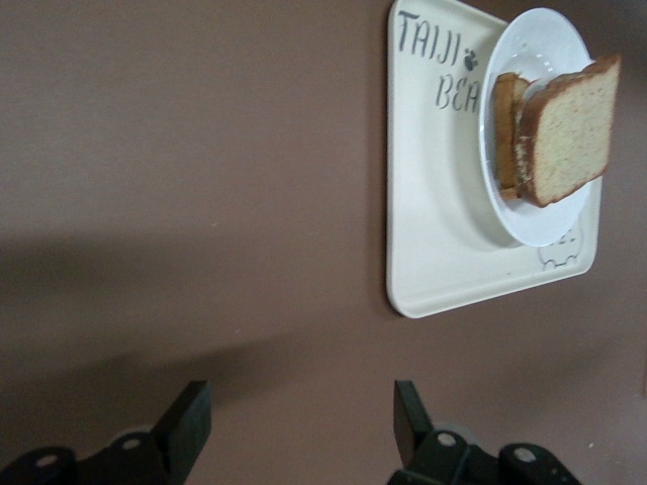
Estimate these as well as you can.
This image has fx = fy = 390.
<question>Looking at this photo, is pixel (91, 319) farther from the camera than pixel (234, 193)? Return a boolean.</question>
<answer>false</answer>
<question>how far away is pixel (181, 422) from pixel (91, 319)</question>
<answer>Going straight from pixel (91, 319) to pixel (181, 422) covers 10.9 cm.</answer>
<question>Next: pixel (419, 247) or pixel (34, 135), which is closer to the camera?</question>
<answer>Between pixel (419, 247) and pixel (34, 135), the one that comes first in depth is pixel (34, 135).</answer>
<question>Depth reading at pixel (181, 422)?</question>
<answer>In camera coordinates, pixel (181, 422) has a depth of 12.4 cm.</answer>
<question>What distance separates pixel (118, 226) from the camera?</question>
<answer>The depth of pixel (118, 226) is 20.4 cm.</answer>
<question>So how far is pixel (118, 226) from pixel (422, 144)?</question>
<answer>Going straight from pixel (118, 226) to pixel (422, 144) covers 23.6 cm.</answer>
